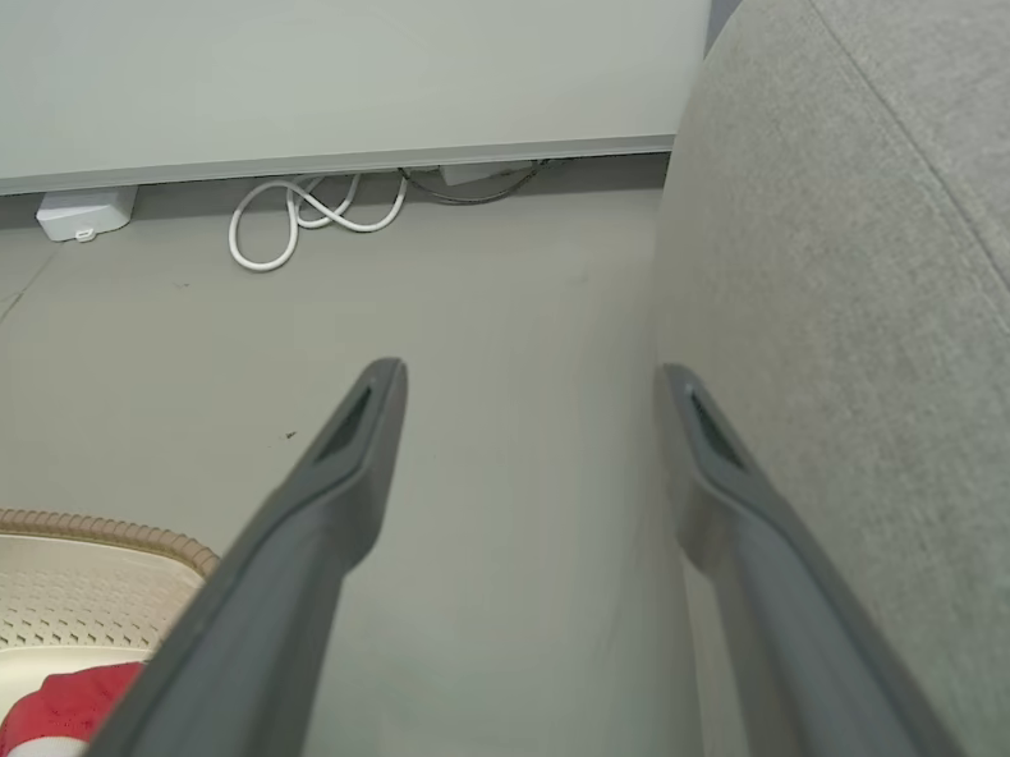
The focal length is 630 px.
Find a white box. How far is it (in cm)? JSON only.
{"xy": [86, 212], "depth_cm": 69.7}
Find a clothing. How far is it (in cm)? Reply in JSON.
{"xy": [53, 735], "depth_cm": 27.5}
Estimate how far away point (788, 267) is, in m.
0.195
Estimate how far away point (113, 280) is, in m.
0.656
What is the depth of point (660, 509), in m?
0.459
